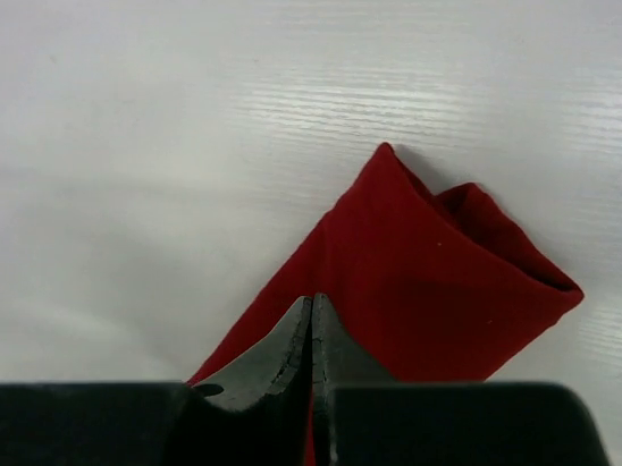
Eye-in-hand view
Measured from the camera, the spot at (176,414) is 33 millimeters away.
A string stretched from the spot at (366,280) to the spot at (352,341) would measure 107 millimeters.
In this image, the depth of the spot at (366,280) is roughly 207 millimeters.
In this photo, of the spot at (187,305) and the spot at (490,9), the one closer to the camera is the spot at (490,9).
The spot at (187,305) and the spot at (176,414) sit about 262 millimeters from each other.
